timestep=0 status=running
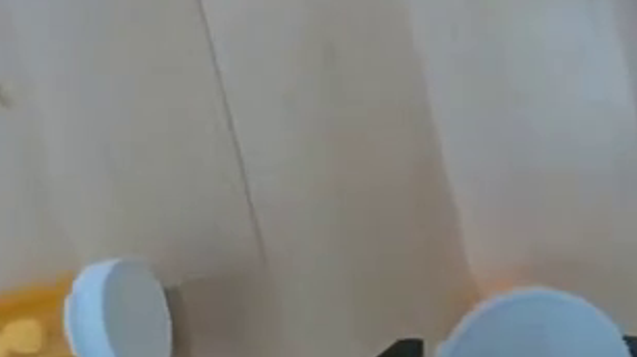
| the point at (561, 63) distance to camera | 6 in |
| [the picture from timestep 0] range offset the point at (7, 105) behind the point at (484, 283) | 1 in |
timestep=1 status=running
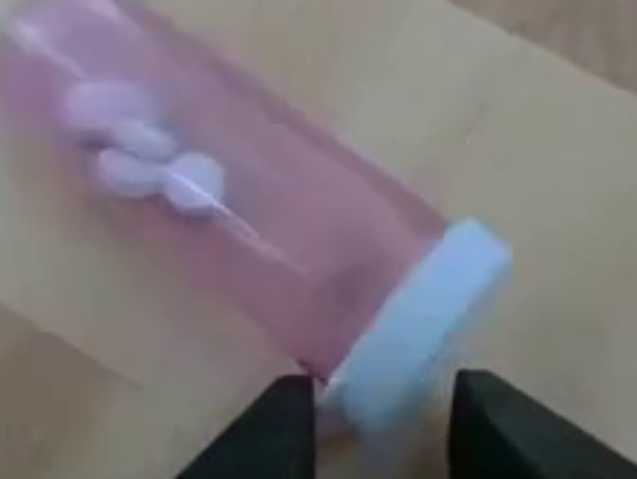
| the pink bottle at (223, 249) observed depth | 4 in |
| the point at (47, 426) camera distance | 4 in |
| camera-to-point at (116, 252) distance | 5 in |
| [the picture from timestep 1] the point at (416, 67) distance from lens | 5 in |
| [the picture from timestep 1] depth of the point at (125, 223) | 5 in |
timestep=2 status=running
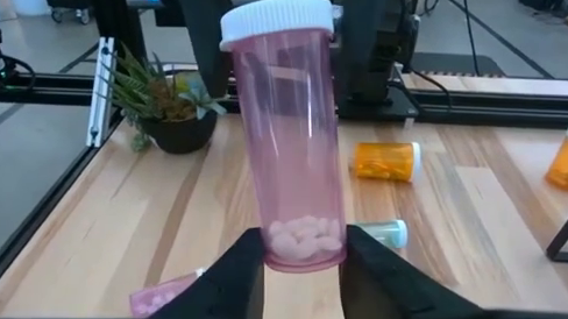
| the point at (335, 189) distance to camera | 4 in |
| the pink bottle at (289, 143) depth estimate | 4 in |
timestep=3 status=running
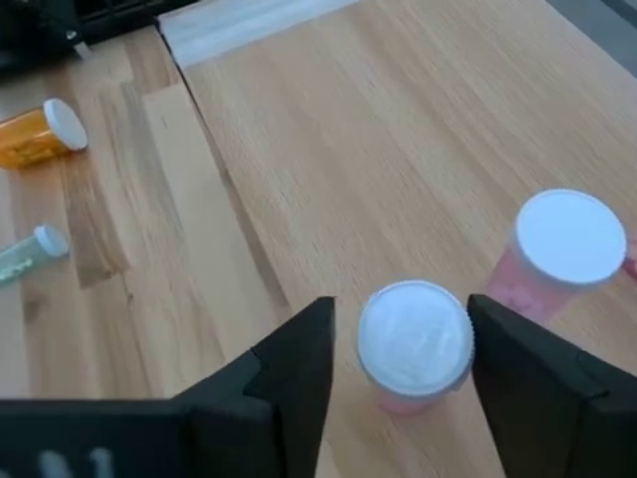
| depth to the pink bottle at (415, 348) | 4 in |
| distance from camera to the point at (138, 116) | 17 in |
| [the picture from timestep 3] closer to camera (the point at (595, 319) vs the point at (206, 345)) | the point at (595, 319) |
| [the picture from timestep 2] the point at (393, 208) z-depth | 16 in |
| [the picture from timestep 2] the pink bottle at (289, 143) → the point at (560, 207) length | 17 in |
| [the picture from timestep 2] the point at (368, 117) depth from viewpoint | 21 in |
